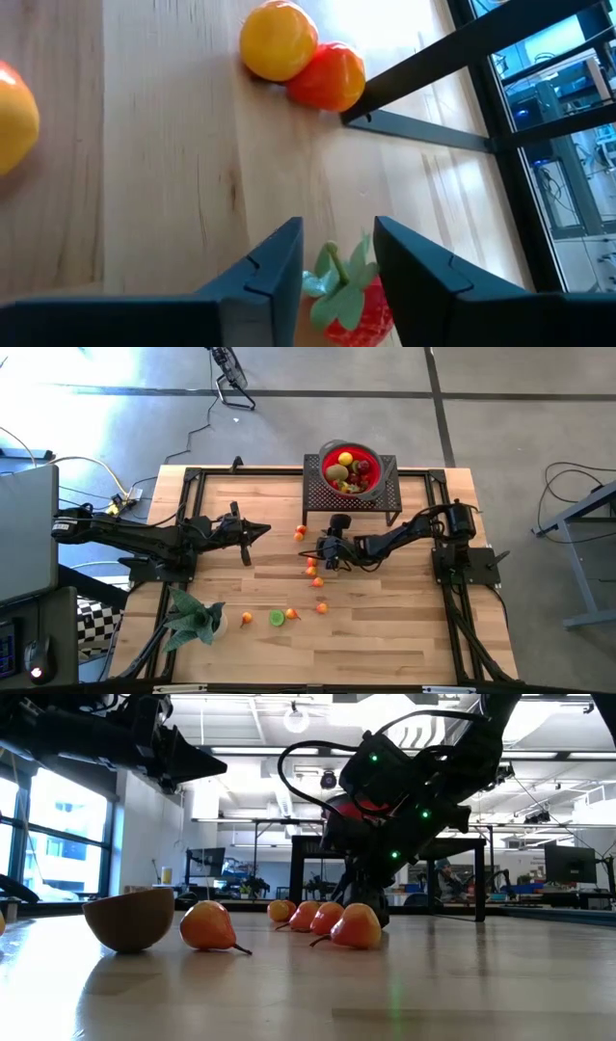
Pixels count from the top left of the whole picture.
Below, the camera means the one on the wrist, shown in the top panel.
To center the strawberry at pixel [351, 299] on the gripper's axis, what sideways and vertical motion is required? Answer: Right 0.1 inches, down 0.7 inches.
Estimate depth: the strawberry at pixel [351, 299]. Answer: Approximately 4.0 inches.
